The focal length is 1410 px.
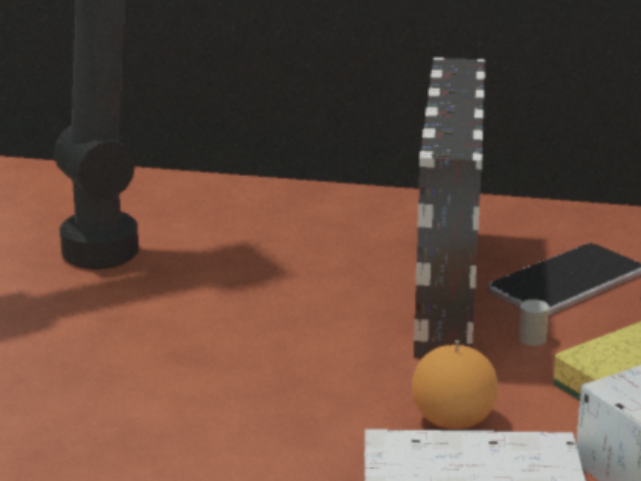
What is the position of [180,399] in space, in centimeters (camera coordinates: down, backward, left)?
(13.3, -118.2, 11.7)

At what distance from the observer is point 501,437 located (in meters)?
1.09

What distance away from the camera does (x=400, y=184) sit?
1.71 metres

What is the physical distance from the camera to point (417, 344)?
123.9cm

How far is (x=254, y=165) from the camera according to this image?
173.5 cm

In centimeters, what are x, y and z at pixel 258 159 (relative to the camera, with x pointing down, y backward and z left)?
(-10.0, -173.0, 7.6)

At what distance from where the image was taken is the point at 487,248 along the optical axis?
57.20 inches

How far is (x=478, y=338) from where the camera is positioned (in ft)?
4.20

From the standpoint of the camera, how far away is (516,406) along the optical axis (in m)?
1.17

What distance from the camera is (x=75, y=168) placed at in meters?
1.36

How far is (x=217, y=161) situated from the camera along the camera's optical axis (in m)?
1.74
